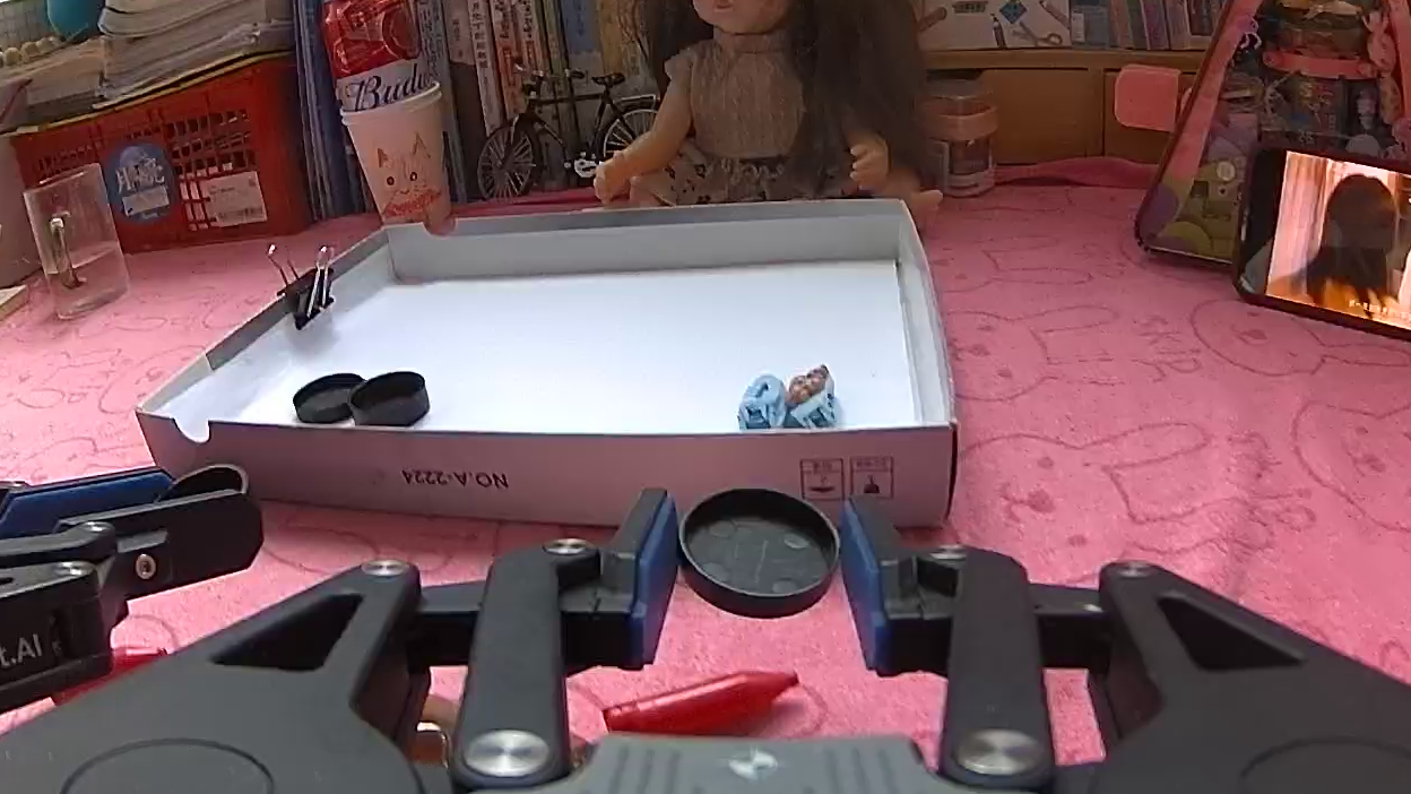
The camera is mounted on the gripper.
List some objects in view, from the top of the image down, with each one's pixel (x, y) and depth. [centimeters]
paper cup: [399, 148]; 55.5 cm
red plastic basket: [217, 157]; 60.4 cm
clear glass mug: [70, 215]; 46.7 cm
black binder clip: [309, 294]; 38.1 cm
red pen: [732, 701]; 17.9 cm

